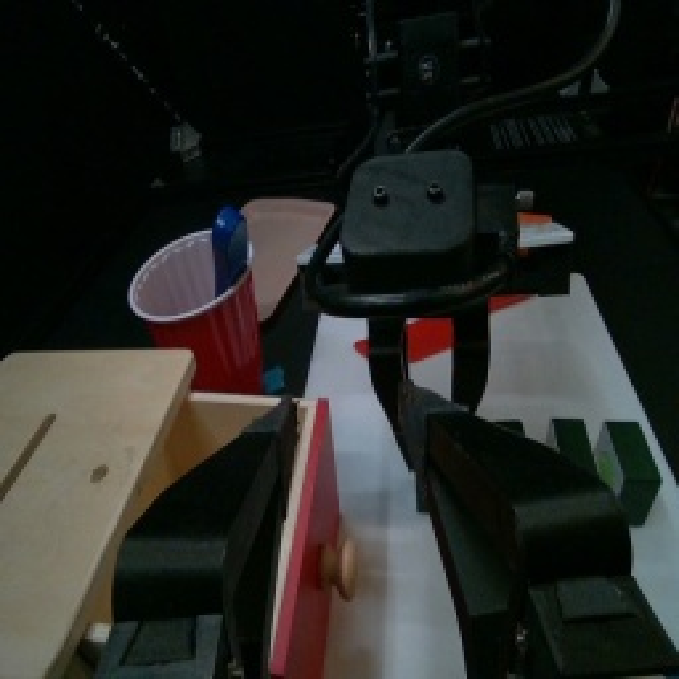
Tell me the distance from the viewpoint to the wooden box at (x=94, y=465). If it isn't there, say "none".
Its depth is about 21.6 cm.
